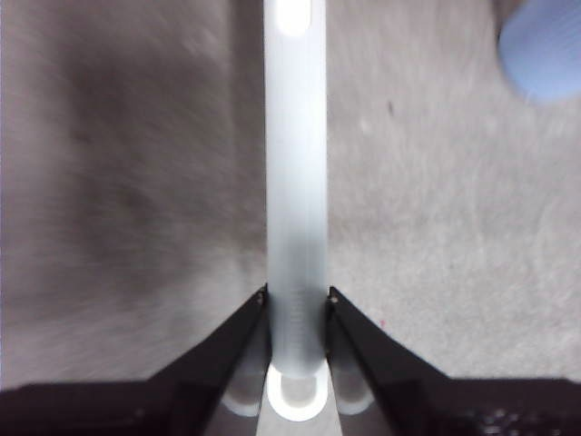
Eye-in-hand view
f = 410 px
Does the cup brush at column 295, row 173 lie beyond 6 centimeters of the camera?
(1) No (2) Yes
2
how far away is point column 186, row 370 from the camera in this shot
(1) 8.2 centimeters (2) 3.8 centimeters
1
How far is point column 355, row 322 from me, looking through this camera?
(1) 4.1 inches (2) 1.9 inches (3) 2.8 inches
1
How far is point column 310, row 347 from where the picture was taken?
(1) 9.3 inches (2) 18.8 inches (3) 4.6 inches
3
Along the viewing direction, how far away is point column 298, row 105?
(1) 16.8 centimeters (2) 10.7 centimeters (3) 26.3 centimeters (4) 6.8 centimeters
2
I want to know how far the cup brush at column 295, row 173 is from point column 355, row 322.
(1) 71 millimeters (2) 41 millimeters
2
